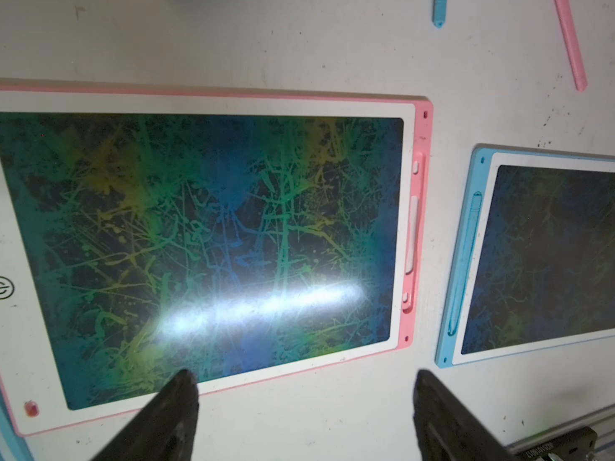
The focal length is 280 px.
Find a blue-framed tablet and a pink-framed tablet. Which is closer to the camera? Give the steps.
Blue-framed tablet: at (565, 219), depth ≈ 26.8 cm
Pink-framed tablet: at (174, 230), depth ≈ 17.3 cm
Compare the depths: 17.3 < 26.8
Answer: pink-framed tablet
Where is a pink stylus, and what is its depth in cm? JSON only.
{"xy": [571, 29], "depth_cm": 22.4}
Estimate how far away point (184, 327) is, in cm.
18.8
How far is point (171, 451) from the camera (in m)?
0.08
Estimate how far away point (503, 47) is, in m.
0.21
